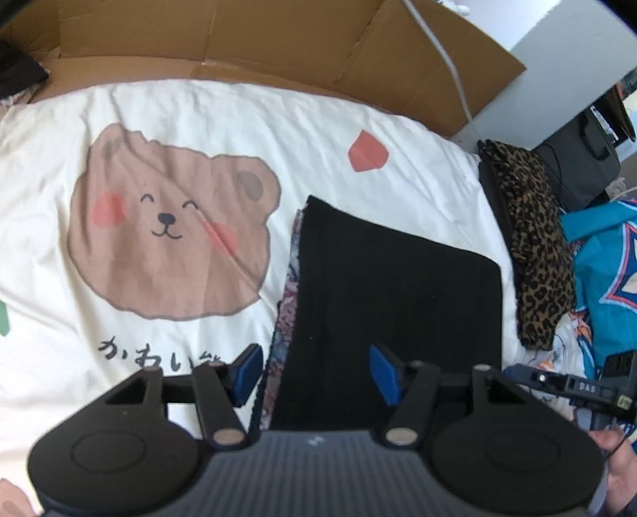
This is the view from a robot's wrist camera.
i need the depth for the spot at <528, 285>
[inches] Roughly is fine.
Estimated at 13 inches.

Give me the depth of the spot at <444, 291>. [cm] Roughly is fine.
The spot at <444, 291> sits about 27 centimeters away.

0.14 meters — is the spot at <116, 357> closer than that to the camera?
no

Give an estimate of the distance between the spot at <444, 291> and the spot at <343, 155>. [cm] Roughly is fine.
Estimated: 19 centimeters.

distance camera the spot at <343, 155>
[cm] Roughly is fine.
It's about 32 centimeters away.

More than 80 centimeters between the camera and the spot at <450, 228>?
no

